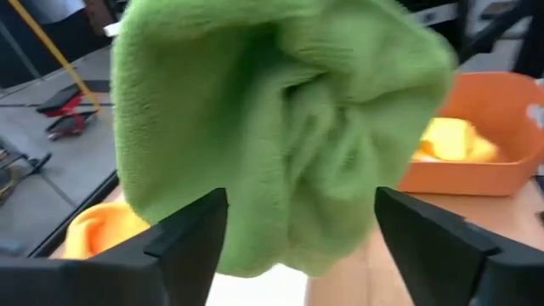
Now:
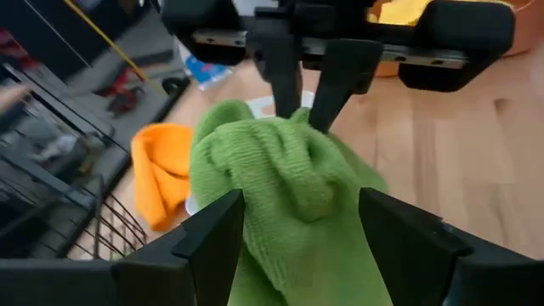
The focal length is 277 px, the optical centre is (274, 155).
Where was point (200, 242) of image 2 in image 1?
on the gripper
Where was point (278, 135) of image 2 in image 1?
moved
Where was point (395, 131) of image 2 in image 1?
[388, 264]
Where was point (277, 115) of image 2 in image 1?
moved
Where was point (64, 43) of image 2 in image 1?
[14, 50]
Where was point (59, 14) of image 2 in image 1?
[18, 21]
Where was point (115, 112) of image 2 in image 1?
[55, 135]
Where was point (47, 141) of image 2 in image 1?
out of view
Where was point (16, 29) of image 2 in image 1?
out of view
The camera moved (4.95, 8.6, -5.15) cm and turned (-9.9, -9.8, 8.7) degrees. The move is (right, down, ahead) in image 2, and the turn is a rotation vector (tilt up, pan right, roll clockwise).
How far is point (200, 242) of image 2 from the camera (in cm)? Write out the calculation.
In image 1: it moves with the camera, so can't triangulate
Estimated depth ~ 6.4 cm
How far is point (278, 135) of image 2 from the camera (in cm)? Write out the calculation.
In image 1: it moved, so can't triangulate
Estimated depth ~ 12.8 cm
